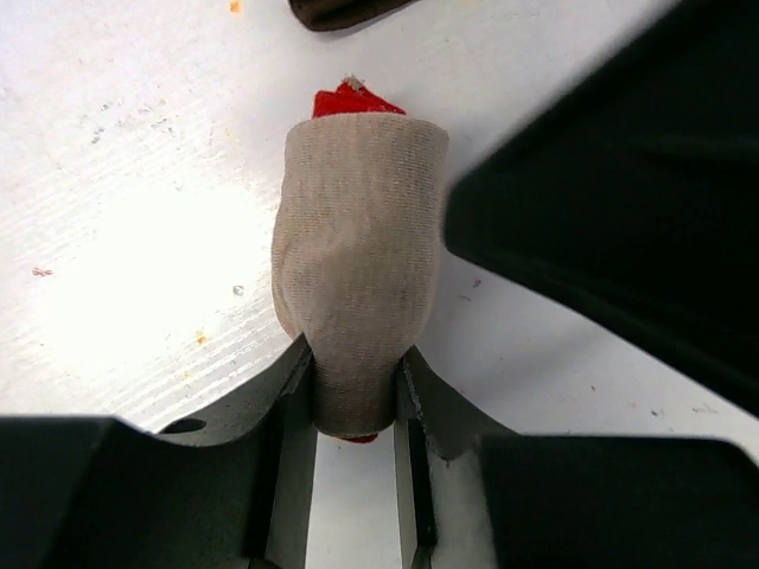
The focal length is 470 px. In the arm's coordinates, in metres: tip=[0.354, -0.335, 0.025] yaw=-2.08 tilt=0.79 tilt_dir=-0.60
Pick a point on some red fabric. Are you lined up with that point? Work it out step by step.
Red fabric: pixel (346, 100)
Spot straight below the gripper: (359, 342)
Error right in the image ≈ -0.005 m
Error up in the image ≈ 0.067 m
Image right, in the arm's axes = (cos(yaw), sin(yaw)) = (cos(-2.08), sin(-2.08)) = (-0.487, -0.873)
Image up, in the arm's axes = (-sin(yaw), cos(yaw)) = (0.873, -0.487)
Move = error right × image right + error up × image up = -0.005 × (-0.487, -0.873) + 0.067 × (0.873, -0.487) = (0.061, -0.028) m
Goal = tip + move = (0.354, -0.335) + (0.061, -0.028) = (0.415, -0.363) m
Length of the move = √(0.061² + (-0.028)²) = 0.067 m
Lined up (within 0.02 m)? 0.067 ≥ 0.02, so no
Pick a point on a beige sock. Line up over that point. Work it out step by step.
Beige sock: pixel (359, 216)
Spot straight below the gripper: (359, 342)
Error right in the image ≈ -0.003 m
Error up in the image ≈ 0.037 m
Image right, in the arm's axes = (cos(yaw), sin(yaw)) = (cos(-2.08), sin(-2.08)) = (-0.487, -0.873)
Image up, in the arm's axes = (-sin(yaw), cos(yaw)) = (0.873, -0.487)
Move = error right × image right + error up × image up = -0.003 × (-0.487, -0.873) + 0.037 × (0.873, -0.487) = (0.034, -0.015) m
Goal = tip + move = (0.354, -0.335) + (0.034, -0.015) = (0.388, -0.350) m
Length of the move = √(0.034² + (-0.015)²) = 0.037 m
Lined up to begin with (within 0.02 m)? 0.037 ≥ 0.02, so no
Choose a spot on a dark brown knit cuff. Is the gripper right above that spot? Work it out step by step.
Dark brown knit cuff: pixel (333, 18)
Spot straight below the gripper: (359, 342)
Error right in the image ≈ -0.009 m
Error up in the image ≈ 0.099 m
Image right, in the arm's axes = (cos(yaw), sin(yaw)) = (cos(-2.08), sin(-2.08)) = (-0.487, -0.873)
Image up, in the arm's axes = (-sin(yaw), cos(yaw)) = (0.873, -0.487)
Move = error right × image right + error up × image up = -0.009 × (-0.487, -0.873) + 0.099 × (0.873, -0.487) = (0.091, -0.040) m
Goal = tip + move = (0.354, -0.335) + (0.091, -0.040) = (0.445, -0.375) m
Length of the move = √(0.091² + (-0.040)²) = 0.099 m
Lined up (within 0.02 m)? 0.099 ≥ 0.02, so no
